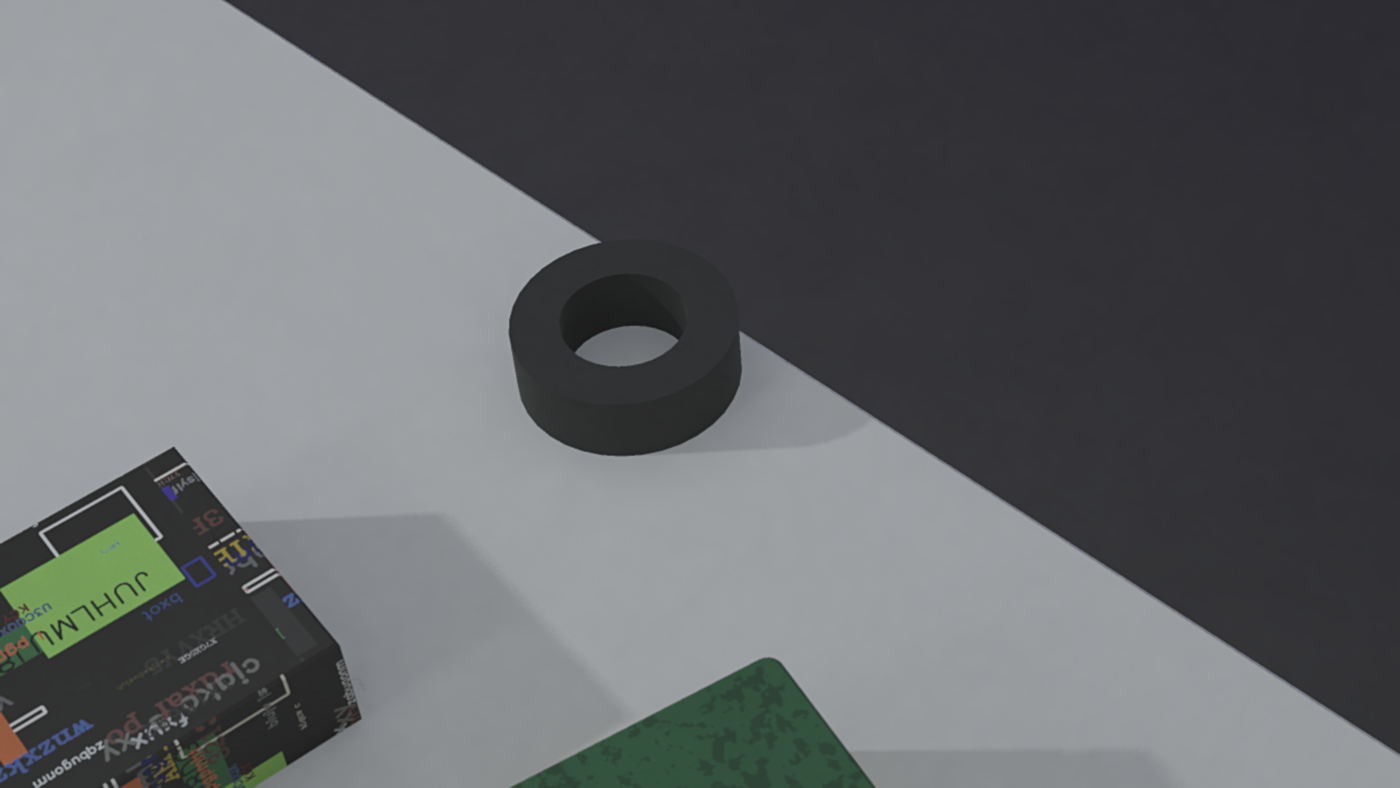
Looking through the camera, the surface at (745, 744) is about 46 centimetres away.
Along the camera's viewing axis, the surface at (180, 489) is 52 centimetres out.
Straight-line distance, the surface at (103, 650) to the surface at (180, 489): 5 centimetres.
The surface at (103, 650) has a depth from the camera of 49 centimetres.
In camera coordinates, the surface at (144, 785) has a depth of 48 centimetres.
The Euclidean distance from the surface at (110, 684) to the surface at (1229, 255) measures 141 centimetres.
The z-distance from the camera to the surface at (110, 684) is 49 centimetres.
